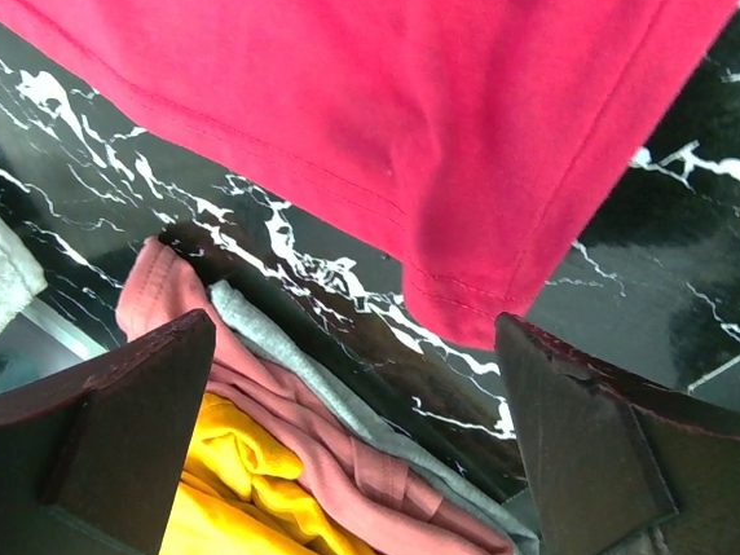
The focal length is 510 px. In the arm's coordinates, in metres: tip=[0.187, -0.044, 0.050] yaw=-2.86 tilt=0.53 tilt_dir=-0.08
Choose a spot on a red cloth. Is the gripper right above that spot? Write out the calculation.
Red cloth: at (445, 97)
Going straight down, the gripper lands at: (403, 255)
Error right in the picture ≈ 0.007 m
Error up in the picture ≈ 0.057 m
Picture right, in the arm's axes = (cos(yaw), sin(yaw)) = (cos(-2.86), sin(-2.86)) = (-0.961, -0.278)
Picture up, in the arm's axes = (-sin(yaw), cos(yaw)) = (0.278, -0.961)
Move = error right × picture right + error up × picture up = 0.007 × (-0.961, -0.278) + 0.057 × (0.278, -0.961) = (0.009, -0.057) m
Target = tip + move = (0.187, -0.044) + (0.009, -0.057) = (0.196, -0.101) m
Length of the move = √(0.009² + (-0.057)²) = 0.058 m
Lined up (within 0.02 m)? 0.058 ≥ 0.02, so no
